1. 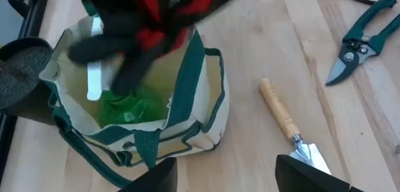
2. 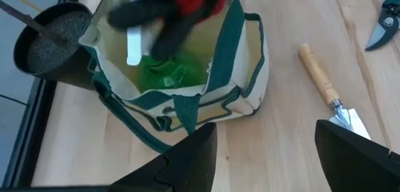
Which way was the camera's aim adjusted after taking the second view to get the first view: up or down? up
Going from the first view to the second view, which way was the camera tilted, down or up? down
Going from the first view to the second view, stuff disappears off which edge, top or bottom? top
